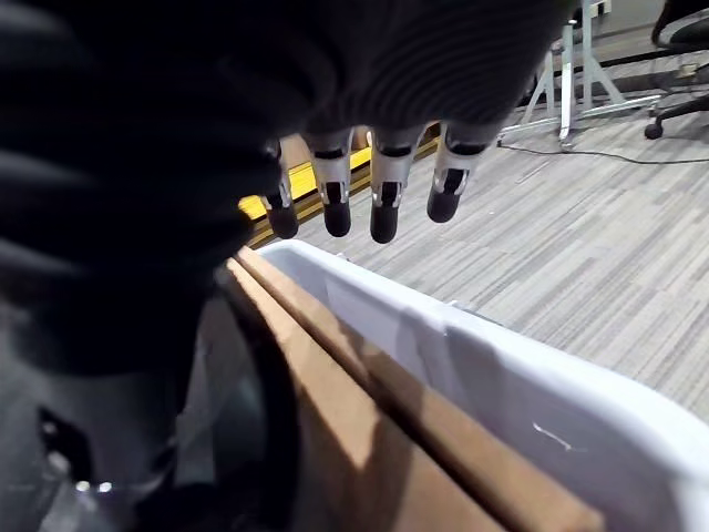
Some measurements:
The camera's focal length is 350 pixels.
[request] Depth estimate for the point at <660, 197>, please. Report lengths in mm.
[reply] About 994mm.
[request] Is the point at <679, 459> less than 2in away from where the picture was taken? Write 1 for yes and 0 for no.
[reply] 0
